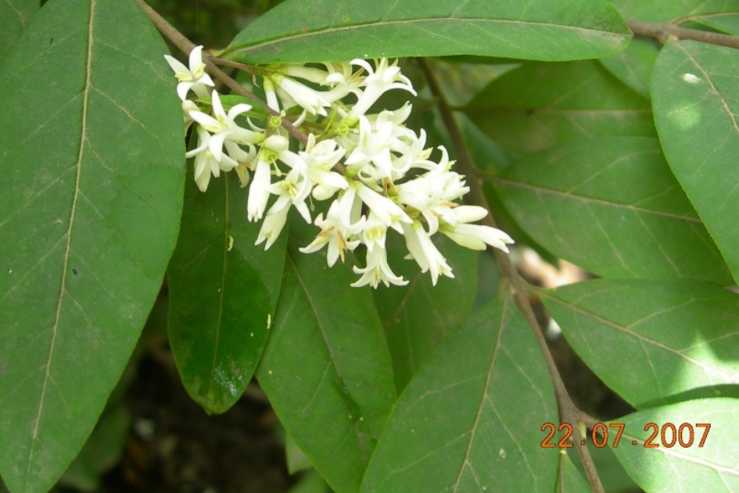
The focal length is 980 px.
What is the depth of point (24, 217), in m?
0.129
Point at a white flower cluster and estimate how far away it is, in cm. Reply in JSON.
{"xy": [333, 163], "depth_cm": 13.0}
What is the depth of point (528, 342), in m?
0.159
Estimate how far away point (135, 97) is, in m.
0.134
